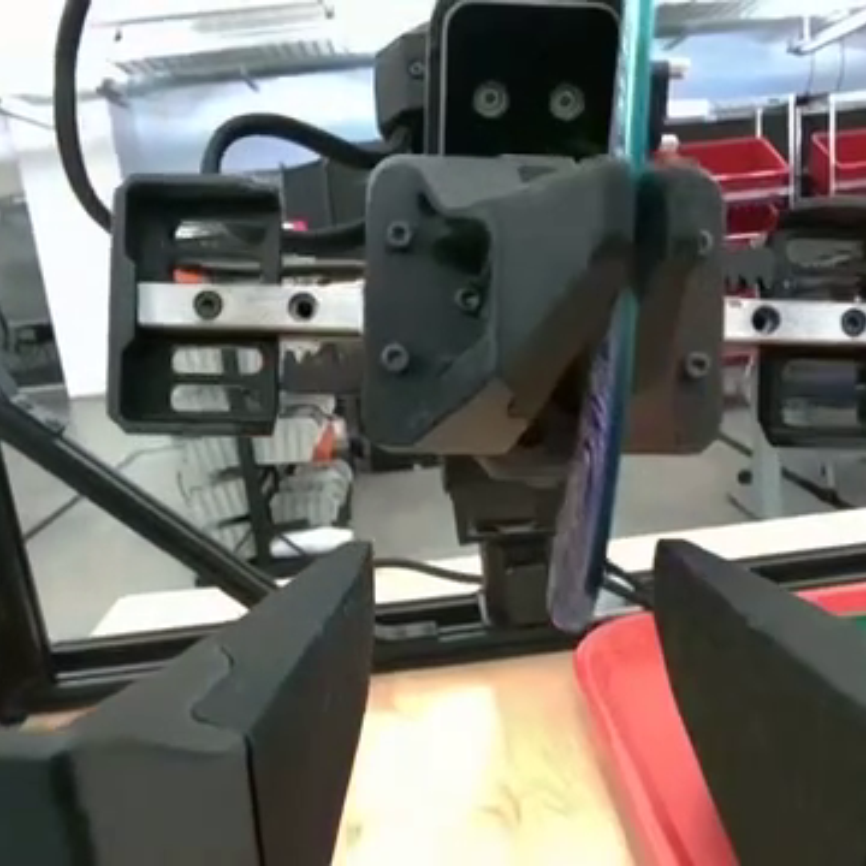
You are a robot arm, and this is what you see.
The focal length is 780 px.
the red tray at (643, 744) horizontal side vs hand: right
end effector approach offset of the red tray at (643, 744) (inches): 9.6
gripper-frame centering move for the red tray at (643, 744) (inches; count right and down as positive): [4.0, 10.0]
